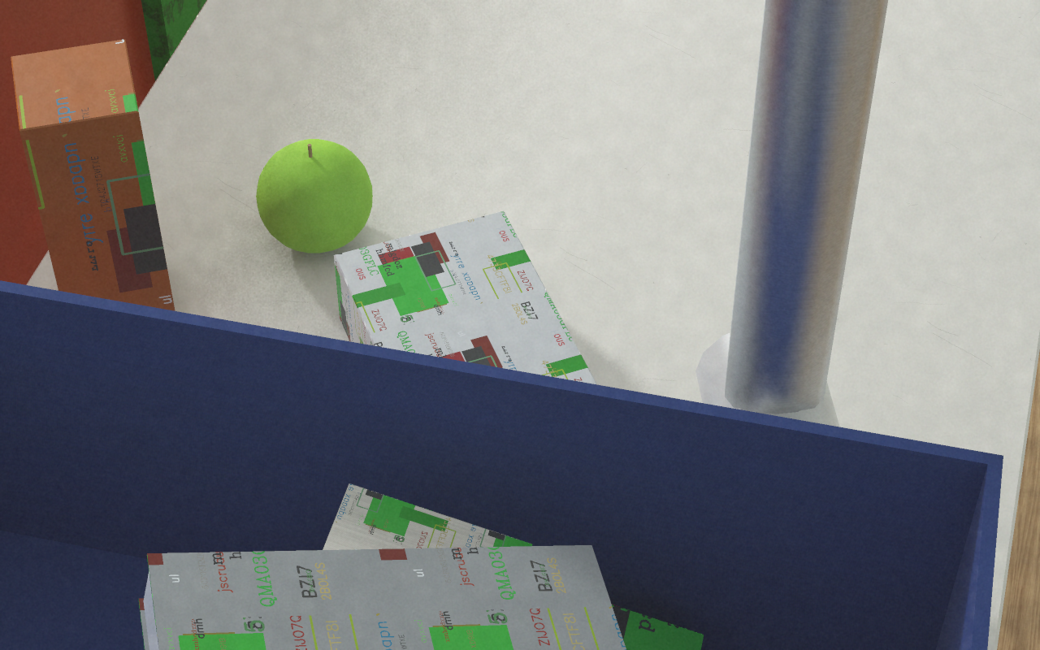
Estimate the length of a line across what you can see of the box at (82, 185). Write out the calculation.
Real span ≈ 6.8 cm
Endpoints: (35, 194), (149, 173)
Span in pixels = √((149 − 35)² + (194 − 173)²) = 116 px
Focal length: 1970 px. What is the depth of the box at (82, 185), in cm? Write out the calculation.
Depth = focal length × real span / span in pixels = 1970 × 6.8 / 116 = 115.5 cm
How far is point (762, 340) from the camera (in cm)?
104.3
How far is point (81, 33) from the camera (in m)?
2.112
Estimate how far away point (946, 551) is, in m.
0.991
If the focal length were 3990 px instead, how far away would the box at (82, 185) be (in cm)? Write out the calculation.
Depth = focal length × real span / span in pixels = 3990 × 6.8 / 116 = 233.9 cm
